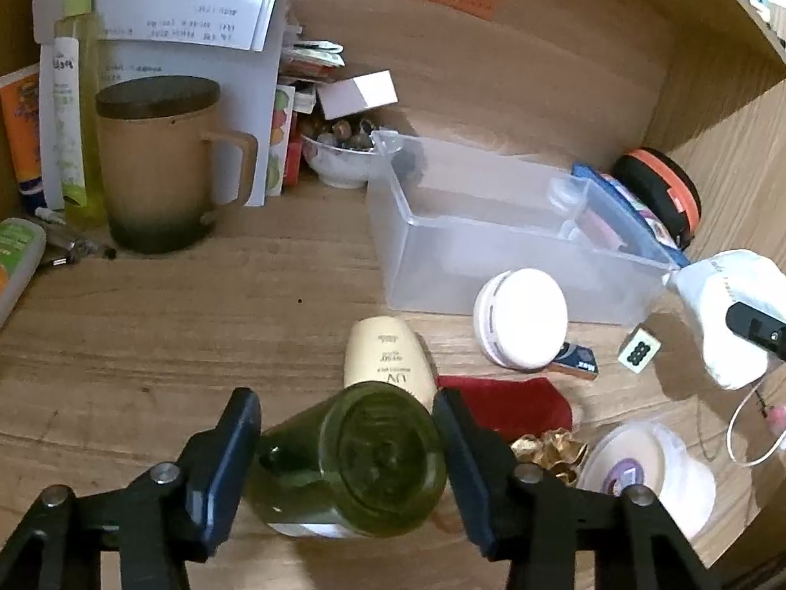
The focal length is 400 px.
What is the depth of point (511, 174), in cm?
35.3
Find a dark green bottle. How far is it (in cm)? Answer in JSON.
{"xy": [348, 459], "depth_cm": 8.6}
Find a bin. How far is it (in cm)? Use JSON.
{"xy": [490, 239], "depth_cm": 22.0}
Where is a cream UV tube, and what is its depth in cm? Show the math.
Location: (386, 353)
Edge pixels: (346, 346), (435, 369)
Span in the image = √((435 − 346)² + (369 − 346)²) = 92 px
True span ≈ 4.8 cm
Distance = focal length × true span / span in the image = 400 × 4.8 / 92 = 20.9 cm
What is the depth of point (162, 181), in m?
0.240
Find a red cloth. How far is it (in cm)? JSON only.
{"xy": [503, 405], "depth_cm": 20.4}
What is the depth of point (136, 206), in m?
0.246
